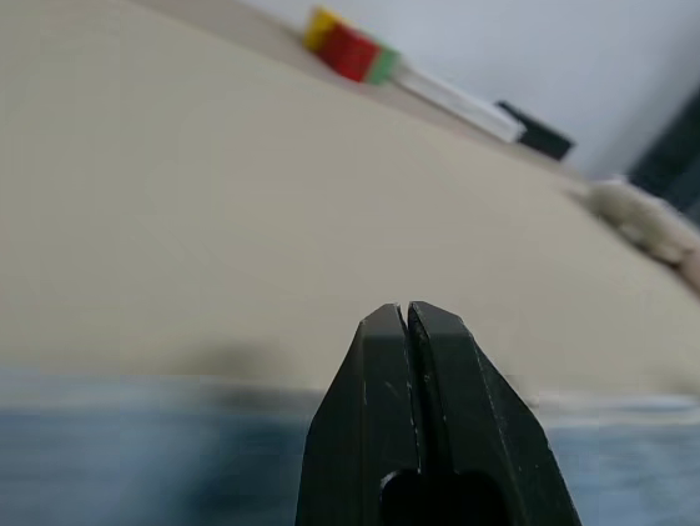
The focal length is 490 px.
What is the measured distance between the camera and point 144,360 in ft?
0.33

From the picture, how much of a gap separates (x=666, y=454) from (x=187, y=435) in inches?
6.78

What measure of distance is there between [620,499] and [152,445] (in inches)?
5.11

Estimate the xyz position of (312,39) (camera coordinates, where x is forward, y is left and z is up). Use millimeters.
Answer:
(493, 37, 222)

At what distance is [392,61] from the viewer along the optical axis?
518 mm

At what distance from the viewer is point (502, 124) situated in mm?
647

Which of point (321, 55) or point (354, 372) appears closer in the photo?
point (354, 372)

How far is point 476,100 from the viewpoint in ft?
2.08

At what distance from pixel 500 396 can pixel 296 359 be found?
0.06 m

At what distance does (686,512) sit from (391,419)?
0.463 feet

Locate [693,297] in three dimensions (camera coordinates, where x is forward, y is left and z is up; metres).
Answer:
(0.465, -0.332, -0.034)

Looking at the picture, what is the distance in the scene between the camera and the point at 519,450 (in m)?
0.06

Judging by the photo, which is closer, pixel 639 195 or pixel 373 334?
pixel 373 334

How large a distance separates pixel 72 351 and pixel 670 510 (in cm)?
16.9

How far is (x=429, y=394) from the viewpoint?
2.76 inches

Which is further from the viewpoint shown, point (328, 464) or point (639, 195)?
point (639, 195)

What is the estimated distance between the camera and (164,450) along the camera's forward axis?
8.6 cm

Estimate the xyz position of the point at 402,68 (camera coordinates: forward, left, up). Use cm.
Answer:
(59.5, -6.3, 23.4)

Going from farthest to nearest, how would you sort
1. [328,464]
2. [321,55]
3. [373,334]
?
[321,55] > [373,334] > [328,464]

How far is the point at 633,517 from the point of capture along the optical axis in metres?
0.13

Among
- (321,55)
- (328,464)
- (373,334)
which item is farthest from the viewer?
(321,55)

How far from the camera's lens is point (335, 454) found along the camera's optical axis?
0.06 metres
